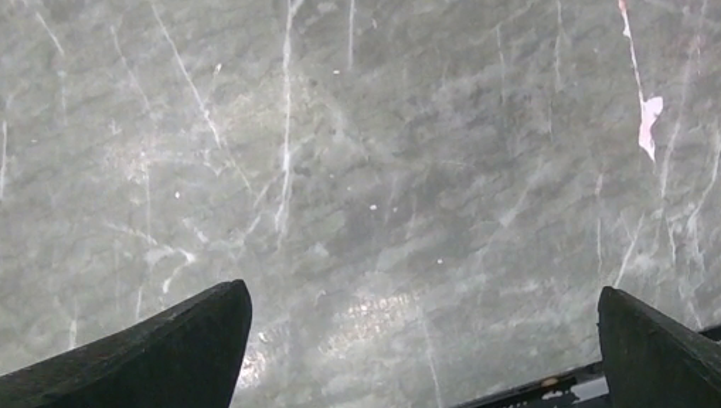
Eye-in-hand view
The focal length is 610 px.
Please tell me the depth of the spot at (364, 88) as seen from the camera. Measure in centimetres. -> approx. 30.5 centimetres
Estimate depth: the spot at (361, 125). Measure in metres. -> approx. 0.308 metres
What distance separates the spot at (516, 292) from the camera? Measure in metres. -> approx. 0.319 metres
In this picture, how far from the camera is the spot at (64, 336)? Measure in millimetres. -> approx. 323 millimetres
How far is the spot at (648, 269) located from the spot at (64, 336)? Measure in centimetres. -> approx. 30.5 centimetres
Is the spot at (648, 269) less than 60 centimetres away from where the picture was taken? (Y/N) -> Y
